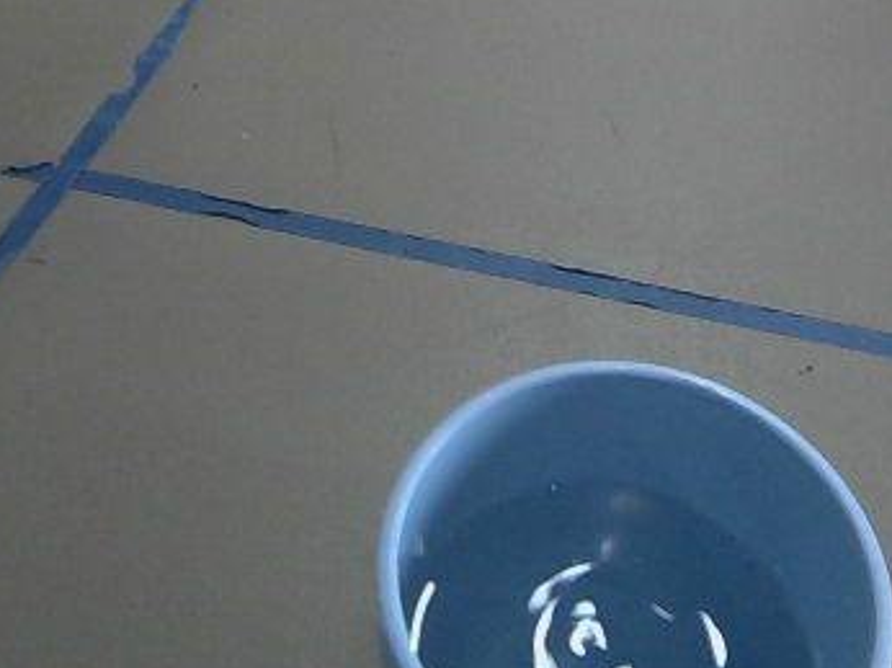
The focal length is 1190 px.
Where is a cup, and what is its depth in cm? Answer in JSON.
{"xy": [640, 602], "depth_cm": 22.7}
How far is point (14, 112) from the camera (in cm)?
40.3
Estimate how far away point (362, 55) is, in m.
0.453
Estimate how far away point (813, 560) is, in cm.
19.6
